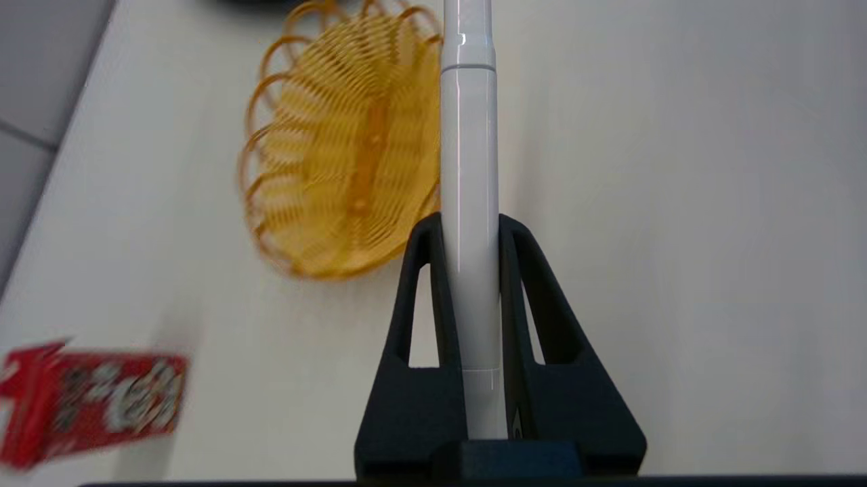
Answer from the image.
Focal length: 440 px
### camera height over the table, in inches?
10.4

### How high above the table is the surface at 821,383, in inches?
0.0

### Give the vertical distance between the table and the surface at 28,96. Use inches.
1.1

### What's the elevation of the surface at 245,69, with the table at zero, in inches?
0.0

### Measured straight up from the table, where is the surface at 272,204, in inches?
1.4

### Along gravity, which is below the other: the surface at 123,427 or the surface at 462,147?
surface at 123,427

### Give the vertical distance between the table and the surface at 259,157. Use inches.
1.3

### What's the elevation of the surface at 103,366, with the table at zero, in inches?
2.4

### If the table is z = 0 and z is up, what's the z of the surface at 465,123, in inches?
6.0

